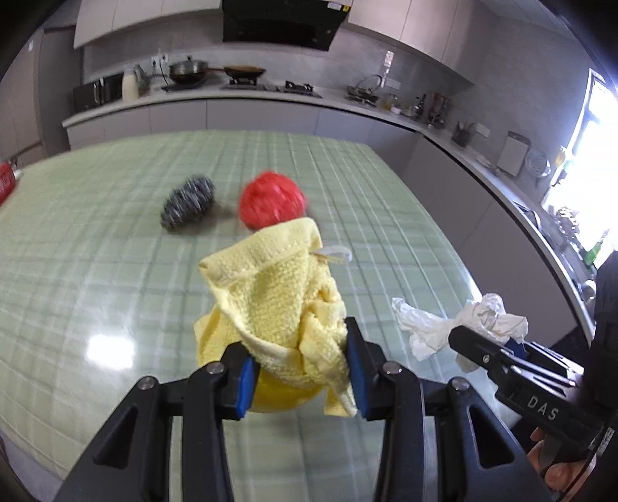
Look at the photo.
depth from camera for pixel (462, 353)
10.9 cm
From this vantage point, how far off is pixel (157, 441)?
4.4 cm
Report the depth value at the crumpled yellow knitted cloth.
10.2 cm
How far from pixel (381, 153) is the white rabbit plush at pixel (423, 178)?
not in frame
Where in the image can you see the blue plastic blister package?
not in this picture
